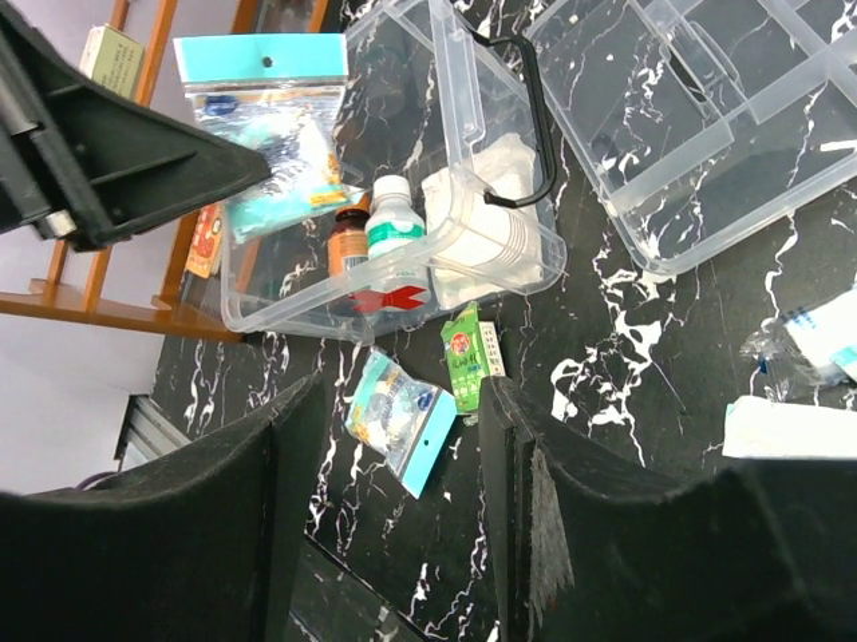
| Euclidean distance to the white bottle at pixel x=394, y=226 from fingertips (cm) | 25.4 |
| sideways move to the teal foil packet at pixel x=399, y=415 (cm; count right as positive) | -1.2 |
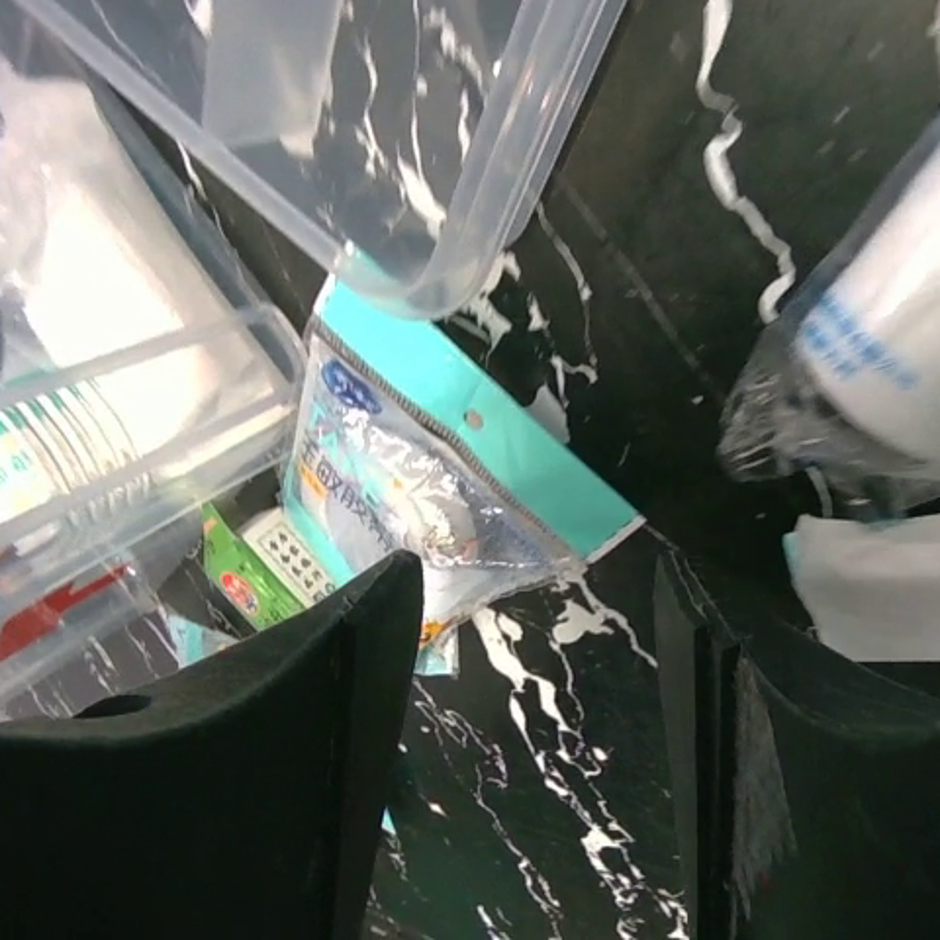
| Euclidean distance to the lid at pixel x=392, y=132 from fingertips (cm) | 8.9 |
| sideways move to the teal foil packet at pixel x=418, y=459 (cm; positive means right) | -2.7 |
